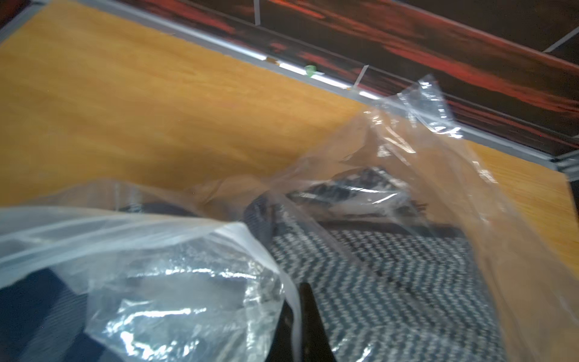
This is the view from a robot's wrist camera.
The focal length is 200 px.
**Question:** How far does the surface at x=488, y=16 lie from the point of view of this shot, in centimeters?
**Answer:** That's 27.6 cm.

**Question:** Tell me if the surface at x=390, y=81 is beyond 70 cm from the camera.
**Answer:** Nope.

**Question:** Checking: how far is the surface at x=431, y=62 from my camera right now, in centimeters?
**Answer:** The surface at x=431, y=62 sits about 35.1 cm away.

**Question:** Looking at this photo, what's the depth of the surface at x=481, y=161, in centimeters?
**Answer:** 40.5 cm.

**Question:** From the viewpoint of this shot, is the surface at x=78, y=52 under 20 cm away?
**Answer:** Nope.

